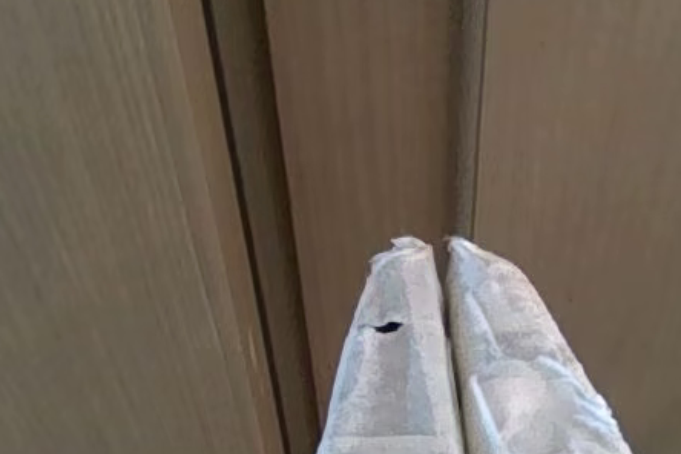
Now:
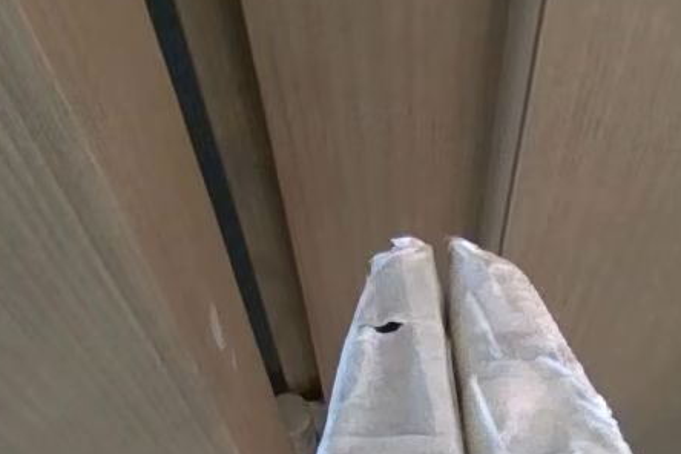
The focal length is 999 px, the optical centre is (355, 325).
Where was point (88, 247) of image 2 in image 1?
[178, 234]
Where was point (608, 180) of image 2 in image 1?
[542, 254]
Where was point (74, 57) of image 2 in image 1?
[186, 96]
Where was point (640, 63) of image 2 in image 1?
[552, 154]
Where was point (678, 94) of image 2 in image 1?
[583, 181]
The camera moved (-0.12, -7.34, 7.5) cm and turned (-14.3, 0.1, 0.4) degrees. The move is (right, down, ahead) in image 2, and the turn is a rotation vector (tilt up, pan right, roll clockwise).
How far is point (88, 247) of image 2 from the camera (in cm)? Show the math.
Match in image 1: (178, 234)
Lens distortion: small
Corrected for the turn = (178, 234) rotated by (14.3, -0.1, -0.4) degrees = (165, -28)
Parallax in y = -28 - 247 = -275 px
Pixels from centre = -28 - 325 = -353 px
Depth = (focal length × move down - pixels from centre × move ahead) / parallax = (999 × (-7.34) - (-353) × 7.5) / (-275) = (-7332.66 - (-2647.5)) / (-275) = -4685.16 / (-275) = 17.0 cm
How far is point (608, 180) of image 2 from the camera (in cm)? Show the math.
Match in image 1: (542, 254)
Lens distortion: small
Corrected for the turn = (542, 254) rotated by (14.3, -0.1, -0.4) degrees = (548, -8)
Parallax in y = -8 - 180 = -188 px
Pixels from centre = -8 - 325 = -333 px
Depth = (focal length × move down - pixels from centre × move ahead) / parallax = (999 × (-7.34) - (-333) × 7.5) / (-188) = (-7332.66 - (-2497.5)) / (-188) = -4835.16 / (-188) = 25.7 cm
